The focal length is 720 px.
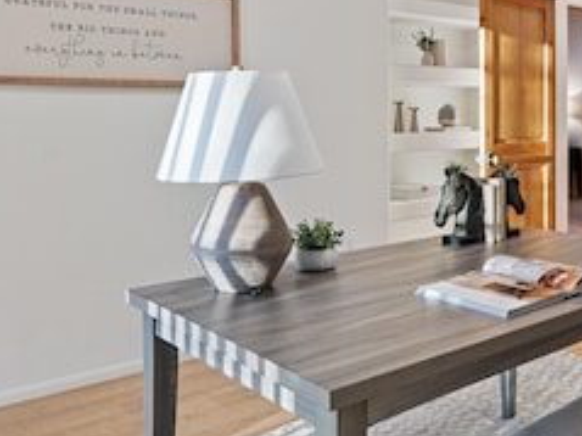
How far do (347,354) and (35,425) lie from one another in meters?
2.03

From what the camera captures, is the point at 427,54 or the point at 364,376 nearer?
the point at 364,376

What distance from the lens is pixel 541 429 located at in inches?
65.7

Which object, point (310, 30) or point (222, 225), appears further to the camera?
point (310, 30)

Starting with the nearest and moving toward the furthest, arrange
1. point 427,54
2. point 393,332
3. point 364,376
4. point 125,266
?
1. point 364,376
2. point 393,332
3. point 125,266
4. point 427,54

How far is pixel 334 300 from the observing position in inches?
70.1

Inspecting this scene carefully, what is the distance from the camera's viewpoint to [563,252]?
7.05ft

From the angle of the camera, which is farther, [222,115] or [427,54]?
[427,54]

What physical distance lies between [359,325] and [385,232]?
273cm

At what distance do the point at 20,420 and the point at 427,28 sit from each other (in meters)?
3.29

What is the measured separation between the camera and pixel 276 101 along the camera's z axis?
69.0 inches

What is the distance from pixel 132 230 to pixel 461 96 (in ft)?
8.96

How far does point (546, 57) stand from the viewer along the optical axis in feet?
16.7

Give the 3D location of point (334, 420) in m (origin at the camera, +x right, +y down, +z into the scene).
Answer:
(0.08, 0.33, 1.28)

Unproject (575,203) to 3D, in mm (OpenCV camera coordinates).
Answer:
(3616, -173, 8751)

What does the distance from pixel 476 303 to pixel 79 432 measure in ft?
6.15

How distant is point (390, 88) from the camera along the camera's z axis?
436 cm

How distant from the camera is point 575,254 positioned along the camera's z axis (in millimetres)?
2112

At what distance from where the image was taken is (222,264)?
1.84 m

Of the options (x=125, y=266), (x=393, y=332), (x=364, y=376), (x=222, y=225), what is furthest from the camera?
(x=125, y=266)

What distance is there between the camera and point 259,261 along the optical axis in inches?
71.8

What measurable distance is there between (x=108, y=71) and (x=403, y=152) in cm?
220

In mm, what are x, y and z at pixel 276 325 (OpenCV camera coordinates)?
(-18, 219, 1607)
